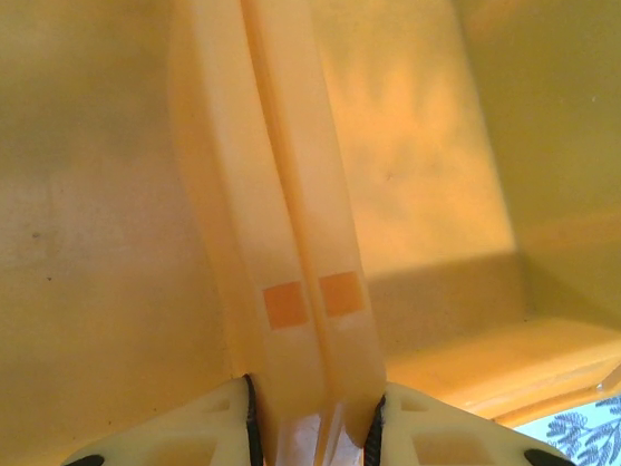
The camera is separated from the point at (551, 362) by 123 mm.
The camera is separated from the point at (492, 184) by 174 mm.
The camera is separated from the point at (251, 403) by 80 mm.
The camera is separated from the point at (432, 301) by 158 mm.
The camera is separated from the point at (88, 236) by 129 mm.
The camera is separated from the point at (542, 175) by 160 mm.
